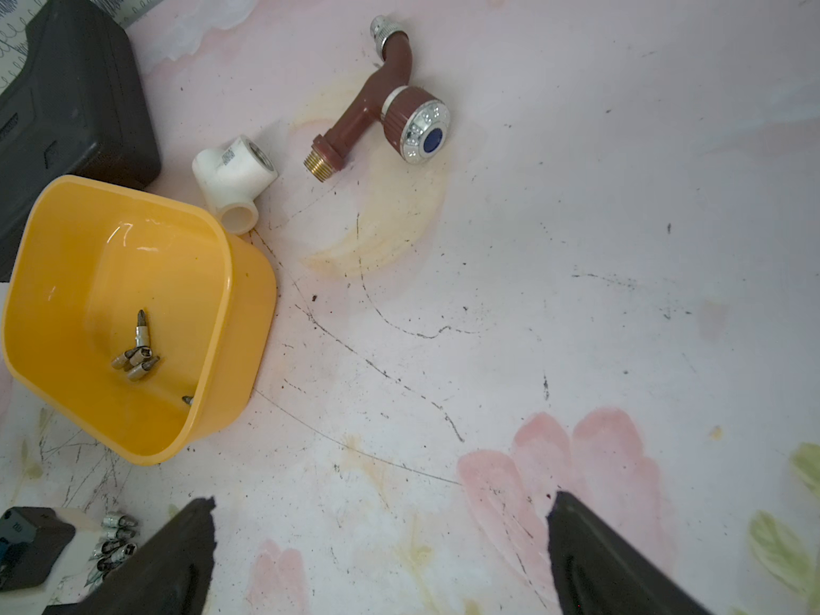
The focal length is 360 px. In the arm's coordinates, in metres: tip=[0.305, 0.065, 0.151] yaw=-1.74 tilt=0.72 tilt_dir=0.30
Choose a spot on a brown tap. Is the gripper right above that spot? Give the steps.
Brown tap: at (385, 115)
Where the gripper would land: (460, 435)
Offset right in the image ≈ -0.036 m
Offset up in the image ≈ 0.187 m
Image right, in the arm's axes = (cos(yaw), sin(yaw)) = (cos(-1.74), sin(-1.74)) = (-0.168, -0.986)
Image up, in the arm's axes = (-sin(yaw), cos(yaw)) = (0.986, -0.168)
Move = offset right × image right + offset up × image up = -0.036 × (-0.168, -0.986) + 0.187 × (0.986, -0.168) = (0.190, 0.004) m
Target = tip + move = (0.305, 0.065) + (0.190, 0.004) = (0.495, 0.069) m
Length of the move = √(0.190² + 0.004²) = 0.190 m
Lined up (within 0.02 m)? 0.190 ≥ 0.02, so no
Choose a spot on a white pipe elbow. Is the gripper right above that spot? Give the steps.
White pipe elbow: at (234, 176)
Where the gripper would land: (460, 435)
Offset right in the image ≈ -0.158 m
Offset up in the image ≈ 0.171 m
Image right, in the arm's axes = (cos(yaw), sin(yaw)) = (cos(-1.74), sin(-1.74)) = (-0.168, -0.986)
Image up, in the arm's axes = (-sin(yaw), cos(yaw)) = (0.986, -0.168)
Move = offset right × image right + offset up × image up = -0.158 × (-0.168, -0.986) + 0.171 × (0.986, -0.168) = (0.195, 0.127) m
Target = tip + move = (0.305, 0.065) + (0.195, 0.127) = (0.500, 0.192) m
Length of the move = √(0.195² + 0.127²) = 0.233 m
Lined up (within 0.02 m)? 0.233 ≥ 0.02, so no
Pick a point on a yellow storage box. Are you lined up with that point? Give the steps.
Yellow storage box: at (248, 331)
Where the gripper would land: (460, 435)
Offset right in the image ≈ -0.137 m
Offset up in the image ≈ 0.062 m
Image right, in the arm's axes = (cos(yaw), sin(yaw)) = (cos(-1.74), sin(-1.74)) = (-0.168, -0.986)
Image up, in the arm's axes = (-sin(yaw), cos(yaw)) = (0.986, -0.168)
Move = offset right × image right + offset up × image up = -0.137 × (-0.168, -0.986) + 0.062 × (0.986, -0.168) = (0.084, 0.125) m
Target = tip + move = (0.305, 0.065) + (0.084, 0.125) = (0.389, 0.190) m
Length of the move = √(0.084² + 0.125²) = 0.151 m
Lined up (within 0.02 m)? 0.151 ≥ 0.02, so no
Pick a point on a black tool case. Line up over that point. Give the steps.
Black tool case: at (50, 137)
Where the gripper would land: (460, 435)
Offset right in the image ≈ -0.339 m
Offset up in the image ≈ 0.223 m
Image right, in the arm's axes = (cos(yaw), sin(yaw)) = (cos(-1.74), sin(-1.74)) = (-0.168, -0.986)
Image up, in the arm's axes = (-sin(yaw), cos(yaw)) = (0.986, -0.168)
Move = offset right × image right + offset up × image up = -0.339 × (-0.168, -0.986) + 0.223 × (0.986, -0.168) = (0.277, 0.297) m
Target = tip + move = (0.305, 0.065) + (0.277, 0.297) = (0.582, 0.362) m
Length of the move = √(0.277² + 0.297²) = 0.406 m
Lined up before moving (within 0.02 m)? 0.406 ≥ 0.02, so no
